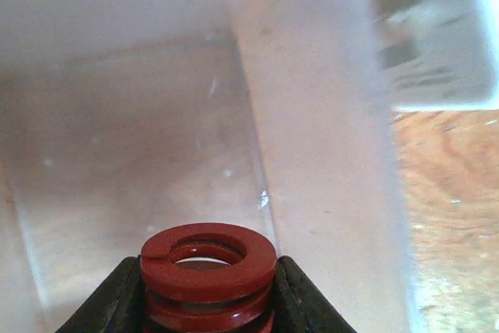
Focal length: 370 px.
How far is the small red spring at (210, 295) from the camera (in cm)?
7.5
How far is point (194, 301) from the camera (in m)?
0.07
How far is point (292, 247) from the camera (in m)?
0.14
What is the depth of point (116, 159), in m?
0.13
